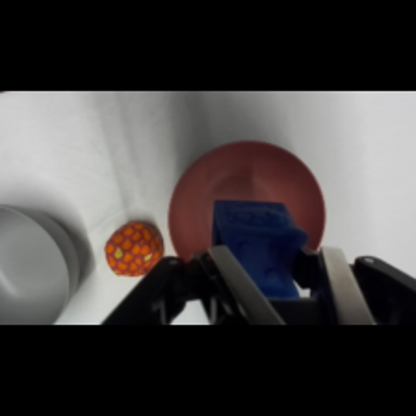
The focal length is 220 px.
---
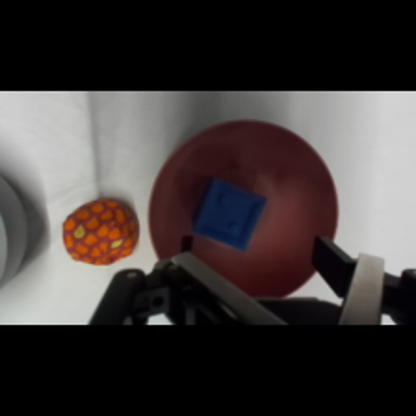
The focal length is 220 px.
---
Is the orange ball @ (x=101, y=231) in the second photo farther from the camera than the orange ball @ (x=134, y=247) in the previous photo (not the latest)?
No.
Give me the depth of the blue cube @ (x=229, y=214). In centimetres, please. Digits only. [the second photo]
21.9
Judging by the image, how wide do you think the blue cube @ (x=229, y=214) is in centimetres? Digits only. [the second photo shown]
5.7
